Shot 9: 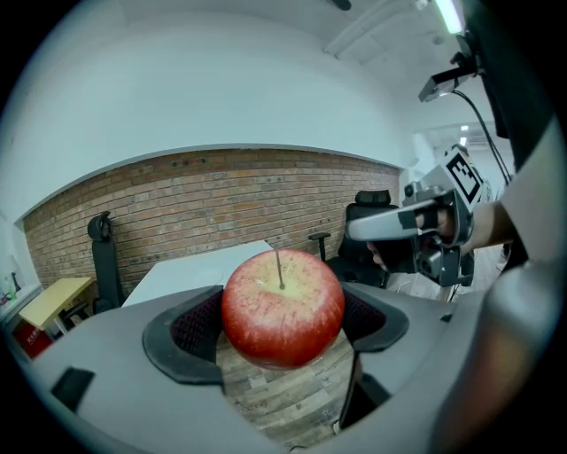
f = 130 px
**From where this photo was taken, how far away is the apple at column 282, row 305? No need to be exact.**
7 cm

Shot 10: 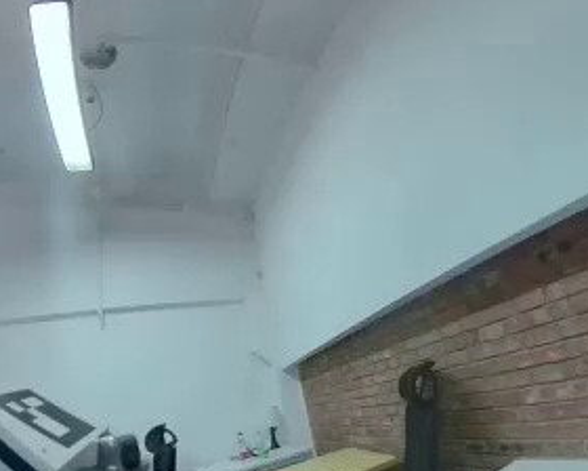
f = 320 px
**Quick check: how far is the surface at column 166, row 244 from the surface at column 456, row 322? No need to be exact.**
242 cm

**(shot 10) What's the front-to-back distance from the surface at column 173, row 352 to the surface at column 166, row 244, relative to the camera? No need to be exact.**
44 cm

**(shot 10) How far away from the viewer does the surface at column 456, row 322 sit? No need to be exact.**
98 cm

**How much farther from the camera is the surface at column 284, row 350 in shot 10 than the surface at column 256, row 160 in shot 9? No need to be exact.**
142 cm

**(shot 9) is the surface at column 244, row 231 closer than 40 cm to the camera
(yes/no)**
no

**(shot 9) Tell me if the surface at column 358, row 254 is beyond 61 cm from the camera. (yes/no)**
yes

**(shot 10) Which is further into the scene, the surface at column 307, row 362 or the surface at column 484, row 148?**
the surface at column 307, row 362

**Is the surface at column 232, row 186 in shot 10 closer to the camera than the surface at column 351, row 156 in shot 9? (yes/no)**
no

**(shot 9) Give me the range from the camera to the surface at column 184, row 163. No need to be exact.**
67 cm

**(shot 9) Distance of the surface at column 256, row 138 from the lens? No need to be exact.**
72 cm

